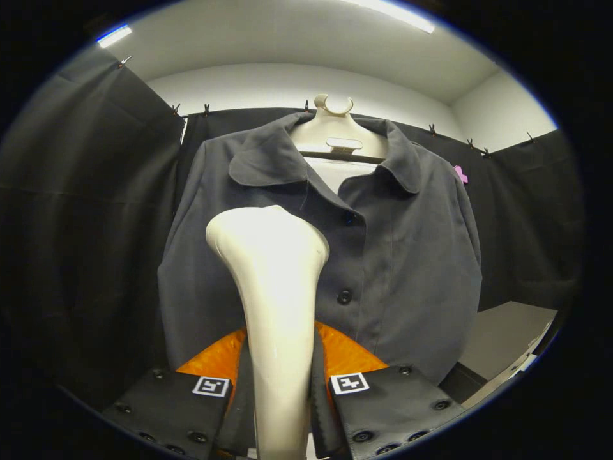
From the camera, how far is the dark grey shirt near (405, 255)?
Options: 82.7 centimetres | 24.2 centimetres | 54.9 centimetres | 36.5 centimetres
24.2 centimetres
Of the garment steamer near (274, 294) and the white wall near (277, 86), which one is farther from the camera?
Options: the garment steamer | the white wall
the white wall
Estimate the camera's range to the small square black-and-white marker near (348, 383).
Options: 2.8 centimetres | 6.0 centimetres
6.0 centimetres
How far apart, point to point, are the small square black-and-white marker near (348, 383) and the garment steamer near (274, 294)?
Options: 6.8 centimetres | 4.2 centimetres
6.8 centimetres
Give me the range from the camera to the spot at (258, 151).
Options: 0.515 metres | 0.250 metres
0.250 metres
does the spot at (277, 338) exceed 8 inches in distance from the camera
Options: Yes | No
No
